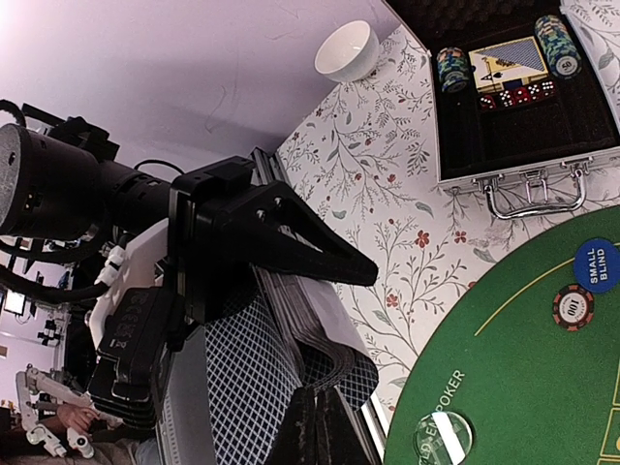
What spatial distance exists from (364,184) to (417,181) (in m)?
0.081

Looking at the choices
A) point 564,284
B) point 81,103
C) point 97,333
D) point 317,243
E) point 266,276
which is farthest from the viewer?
point 81,103

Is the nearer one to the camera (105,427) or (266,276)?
(266,276)

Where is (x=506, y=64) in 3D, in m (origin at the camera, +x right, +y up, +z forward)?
(0.226, 0.194, 0.305)

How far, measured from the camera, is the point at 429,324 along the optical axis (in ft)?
1.045

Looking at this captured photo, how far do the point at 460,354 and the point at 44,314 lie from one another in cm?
362.2

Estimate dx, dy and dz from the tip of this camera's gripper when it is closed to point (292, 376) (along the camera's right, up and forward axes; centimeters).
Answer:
(-0.9, -0.5, 2.7)

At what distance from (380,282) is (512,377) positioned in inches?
7.35

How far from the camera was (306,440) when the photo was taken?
0.066 metres

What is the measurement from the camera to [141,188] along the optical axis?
7.05 inches

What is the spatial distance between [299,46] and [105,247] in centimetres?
52.6

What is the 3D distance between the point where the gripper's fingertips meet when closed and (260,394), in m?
0.041

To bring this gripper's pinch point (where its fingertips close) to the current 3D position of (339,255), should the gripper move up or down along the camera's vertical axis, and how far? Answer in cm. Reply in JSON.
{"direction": "up", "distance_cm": 4.0}

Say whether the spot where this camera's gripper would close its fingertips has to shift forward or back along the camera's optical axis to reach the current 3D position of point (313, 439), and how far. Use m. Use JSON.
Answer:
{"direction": "back", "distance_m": 0.025}

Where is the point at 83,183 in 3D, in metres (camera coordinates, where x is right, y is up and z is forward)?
(-0.122, 0.025, 0.147)

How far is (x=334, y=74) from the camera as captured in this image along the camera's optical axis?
0.478 metres

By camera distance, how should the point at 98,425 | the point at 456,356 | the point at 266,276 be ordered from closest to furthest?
the point at 266,276, the point at 456,356, the point at 98,425

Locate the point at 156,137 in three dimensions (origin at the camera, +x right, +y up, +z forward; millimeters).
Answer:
(-316, 190, 604)

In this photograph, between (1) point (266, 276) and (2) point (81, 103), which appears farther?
(2) point (81, 103)

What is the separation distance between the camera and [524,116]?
0.297 metres

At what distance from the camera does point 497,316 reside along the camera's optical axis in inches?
10.66

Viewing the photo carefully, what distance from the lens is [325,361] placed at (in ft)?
0.431

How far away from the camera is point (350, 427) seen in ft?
0.224

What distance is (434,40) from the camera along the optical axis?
0.373 meters

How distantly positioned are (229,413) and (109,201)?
0.136m

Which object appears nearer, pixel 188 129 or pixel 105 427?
pixel 188 129

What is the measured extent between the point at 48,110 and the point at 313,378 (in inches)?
26.90
